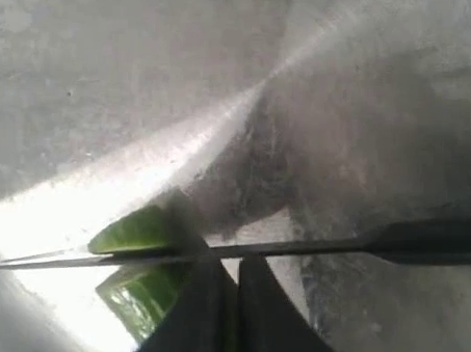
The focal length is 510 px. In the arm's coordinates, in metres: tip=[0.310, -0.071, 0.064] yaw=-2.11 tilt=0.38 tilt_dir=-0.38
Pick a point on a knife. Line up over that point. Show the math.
Knife: pixel (309, 246)
Going straight down, the gripper lands at: (238, 258)
Error right in the image ≈ 0.023 m
Error up in the image ≈ 0.004 m
Image right, in the arm's axes = (cos(yaw), sin(yaw)) = (cos(-2.11), sin(-2.11)) = (-0.513, -0.858)
Image up, in the arm's axes = (-sin(yaw), cos(yaw)) = (0.858, -0.513)
Move = error right × image right + error up × image up = 0.023 × (-0.513, -0.858) + 0.004 × (0.858, -0.513) = (-0.008, -0.022) m
Goal = tip + move = (0.310, -0.071) + (-0.008, -0.022) = (0.302, -0.093) m
Length of the move = √((-0.008)² + (-0.022)²) = 0.023 m
Lined up to begin with (within 0.02 m)? 0.023 ≥ 0.02, so no
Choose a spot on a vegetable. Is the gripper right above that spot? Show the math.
Vegetable: pixel (133, 233)
Going straight down, the gripper lands at: (238, 258)
Error right in the image ≈ -0.028 m
Error up in the image ≈ 0.011 m
Image right, in the arm's axes = (cos(yaw), sin(yaw)) = (cos(-2.11), sin(-2.11)) = (-0.513, -0.858)
Image up, in the arm's axes = (-sin(yaw), cos(yaw)) = (0.858, -0.513)
Move = error right × image right + error up × image up = -0.028 × (-0.513, -0.858) + 0.011 × (0.858, -0.513) = (0.024, 0.018) m
Goal = tip + move = (0.310, -0.071) + (0.024, 0.018) = (0.334, -0.053) m
Length of the move = √(0.024² + 0.018²) = 0.030 m
Lined up (within 0.02 m)? 0.030 ≥ 0.02, so no
